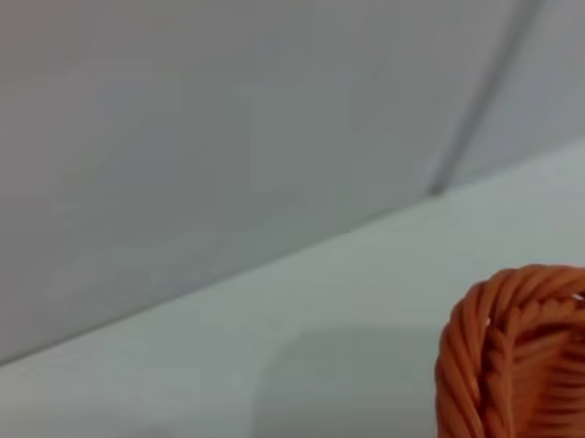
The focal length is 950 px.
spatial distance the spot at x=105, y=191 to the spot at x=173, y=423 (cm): 7.9
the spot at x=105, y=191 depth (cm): 24.9
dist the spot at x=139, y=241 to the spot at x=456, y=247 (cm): 12.4
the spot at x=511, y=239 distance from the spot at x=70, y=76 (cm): 19.5
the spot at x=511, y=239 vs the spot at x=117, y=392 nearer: spot at x=117, y=392
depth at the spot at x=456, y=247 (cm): 34.4
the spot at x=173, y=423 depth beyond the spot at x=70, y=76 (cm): 7.5
